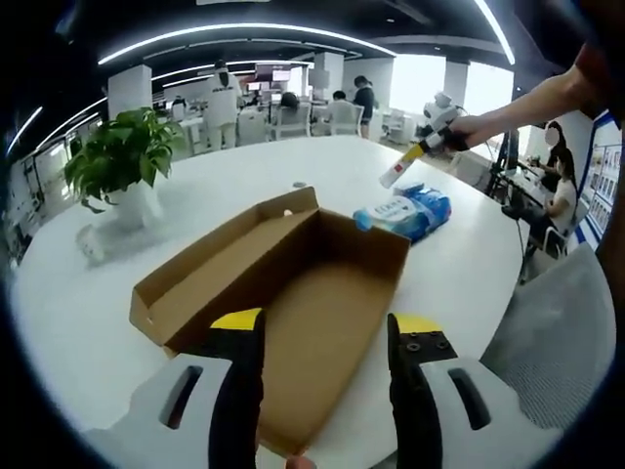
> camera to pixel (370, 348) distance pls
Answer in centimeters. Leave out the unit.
23.0
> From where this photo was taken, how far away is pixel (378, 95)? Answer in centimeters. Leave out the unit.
507.0
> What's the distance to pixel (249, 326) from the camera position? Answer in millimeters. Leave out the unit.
87
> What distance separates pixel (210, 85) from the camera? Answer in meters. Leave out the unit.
1.884
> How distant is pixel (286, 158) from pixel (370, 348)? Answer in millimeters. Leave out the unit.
747
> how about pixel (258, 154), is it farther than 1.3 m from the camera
no
